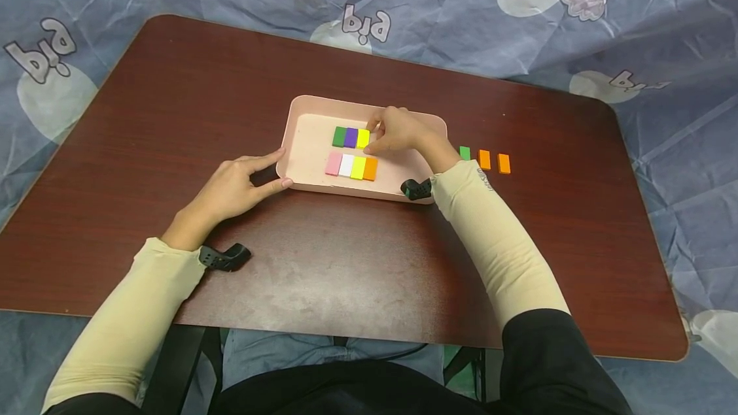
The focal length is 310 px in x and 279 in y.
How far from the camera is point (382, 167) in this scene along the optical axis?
1.722ft

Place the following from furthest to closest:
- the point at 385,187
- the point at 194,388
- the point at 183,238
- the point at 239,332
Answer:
1. the point at 194,388
2. the point at 239,332
3. the point at 385,187
4. the point at 183,238

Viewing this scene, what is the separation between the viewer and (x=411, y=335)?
0.427m

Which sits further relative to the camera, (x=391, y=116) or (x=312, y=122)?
(x=312, y=122)

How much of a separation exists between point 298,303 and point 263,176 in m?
0.229

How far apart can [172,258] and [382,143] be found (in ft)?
1.080

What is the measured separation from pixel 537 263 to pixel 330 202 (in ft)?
0.997

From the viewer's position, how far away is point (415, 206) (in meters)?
0.519

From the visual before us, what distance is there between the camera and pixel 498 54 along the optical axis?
2.194 ft

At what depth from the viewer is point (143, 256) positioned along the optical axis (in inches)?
14.15

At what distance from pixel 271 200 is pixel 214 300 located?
0.169 meters

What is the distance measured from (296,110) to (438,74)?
1.180ft

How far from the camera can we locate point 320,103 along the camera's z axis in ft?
1.779

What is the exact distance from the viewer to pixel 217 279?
42.0 cm

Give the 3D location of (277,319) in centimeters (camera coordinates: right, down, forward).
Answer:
(-12.0, 16.3, 41.1)

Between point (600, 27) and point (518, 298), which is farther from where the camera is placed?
point (600, 27)

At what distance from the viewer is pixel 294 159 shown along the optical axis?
51.4cm

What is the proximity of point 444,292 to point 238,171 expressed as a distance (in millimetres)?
348

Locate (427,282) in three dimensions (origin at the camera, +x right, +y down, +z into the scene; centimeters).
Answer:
(8.7, 12.3, 45.9)

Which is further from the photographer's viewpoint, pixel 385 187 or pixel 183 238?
pixel 385 187

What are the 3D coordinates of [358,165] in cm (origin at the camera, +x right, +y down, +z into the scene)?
(-1.7, -8.0, 51.9)

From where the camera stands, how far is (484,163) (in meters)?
0.568

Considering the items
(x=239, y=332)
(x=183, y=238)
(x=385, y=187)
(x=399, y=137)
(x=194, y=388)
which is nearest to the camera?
(x=183, y=238)
